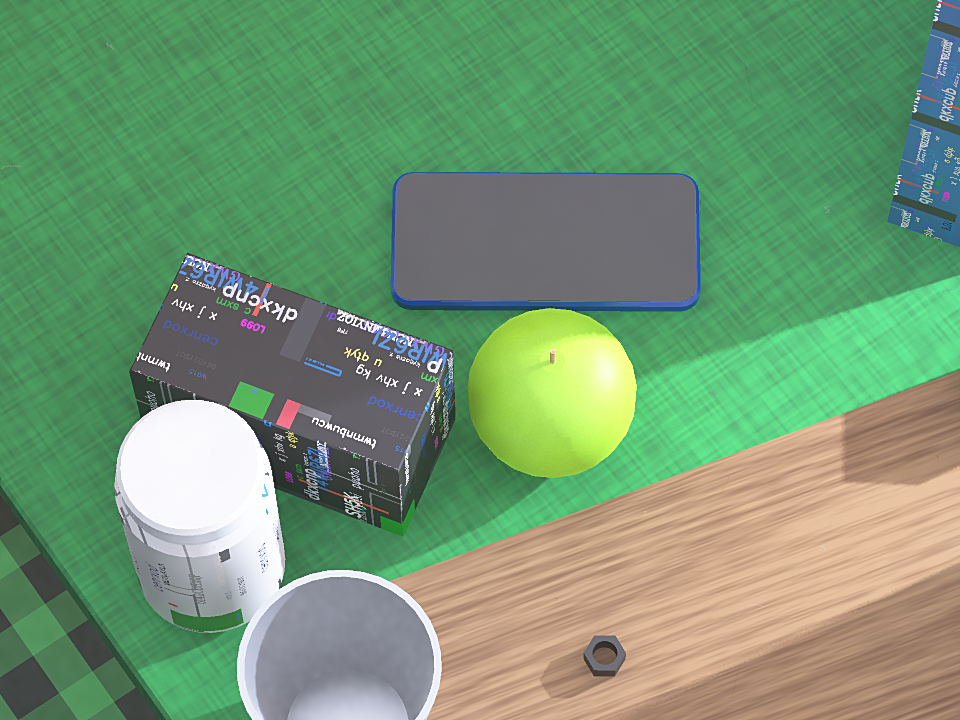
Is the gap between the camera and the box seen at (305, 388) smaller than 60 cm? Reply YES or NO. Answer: NO
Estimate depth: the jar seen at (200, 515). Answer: The jar seen at (200, 515) sits about 140 cm away.
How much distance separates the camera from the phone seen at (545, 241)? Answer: Maybe 157 cm.
